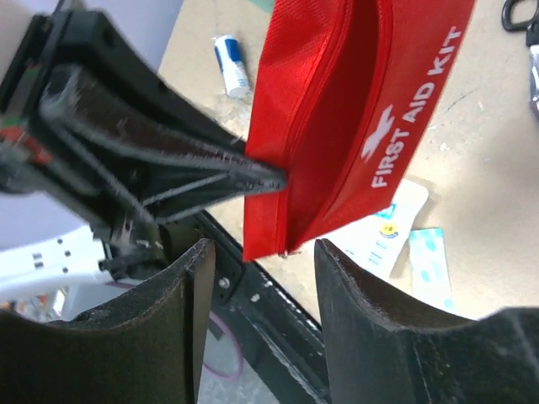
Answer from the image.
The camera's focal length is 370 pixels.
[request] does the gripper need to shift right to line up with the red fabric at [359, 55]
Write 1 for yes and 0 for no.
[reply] 1
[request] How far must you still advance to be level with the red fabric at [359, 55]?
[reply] Roughly 68 millimetres.
